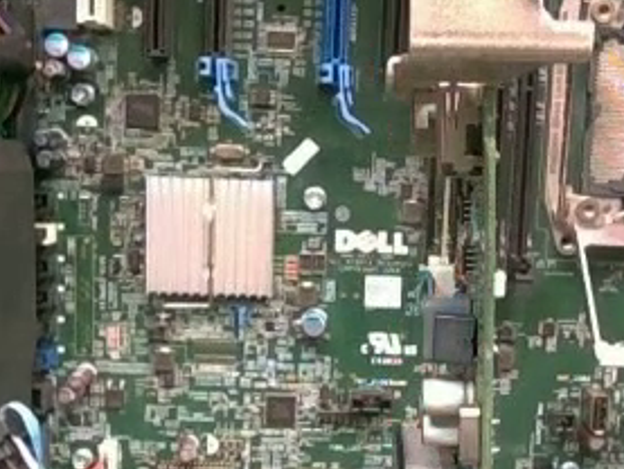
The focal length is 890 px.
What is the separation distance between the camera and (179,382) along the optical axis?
12.93 inches

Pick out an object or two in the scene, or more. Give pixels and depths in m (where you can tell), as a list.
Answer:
- silver end bracket (474,19): 0.133 m
- gpu (451,418)
- green motherboard (233,104): 0.320 m

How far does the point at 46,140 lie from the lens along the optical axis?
0.315m

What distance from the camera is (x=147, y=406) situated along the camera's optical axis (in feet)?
1.080

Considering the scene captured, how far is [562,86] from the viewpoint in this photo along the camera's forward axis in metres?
0.315

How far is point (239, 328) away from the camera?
1.066ft

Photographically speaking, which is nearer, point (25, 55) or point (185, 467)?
point (25, 55)

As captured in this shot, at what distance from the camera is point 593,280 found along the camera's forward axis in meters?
0.321

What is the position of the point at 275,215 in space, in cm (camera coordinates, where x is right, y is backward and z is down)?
(-1.2, -32.3, -0.7)

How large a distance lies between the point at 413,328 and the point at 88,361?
119 millimetres

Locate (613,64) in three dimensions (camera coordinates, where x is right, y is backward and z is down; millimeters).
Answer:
(108, -313, -61)

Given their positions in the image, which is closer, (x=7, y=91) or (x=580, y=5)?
(x=7, y=91)

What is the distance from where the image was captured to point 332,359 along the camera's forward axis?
0.327 m

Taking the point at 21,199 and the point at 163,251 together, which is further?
the point at 163,251

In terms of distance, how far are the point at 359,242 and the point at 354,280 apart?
0.046 feet

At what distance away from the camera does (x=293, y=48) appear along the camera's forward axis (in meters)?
0.318

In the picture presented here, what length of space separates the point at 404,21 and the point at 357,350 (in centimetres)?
11.8

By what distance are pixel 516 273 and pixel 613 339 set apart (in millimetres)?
49
